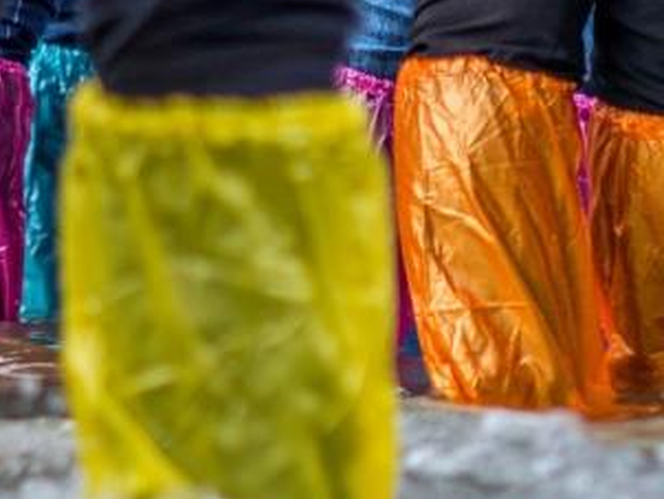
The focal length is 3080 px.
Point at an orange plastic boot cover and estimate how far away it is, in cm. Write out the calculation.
Pixel: (495, 236)
Endpoints: (460, 56), (530, 407)
Size in the image = √((530 - 460)² + (407 - 56)²) = 358 px
Real size ≈ 33.9 cm
Depth = focal length · real size / size in the image = 3080 · 33.9 / 358 = 291.7 cm
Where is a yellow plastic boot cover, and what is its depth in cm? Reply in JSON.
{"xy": [229, 304], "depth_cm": 206.1}
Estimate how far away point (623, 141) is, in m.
3.084
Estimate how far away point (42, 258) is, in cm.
355.0
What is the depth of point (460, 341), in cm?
289.0
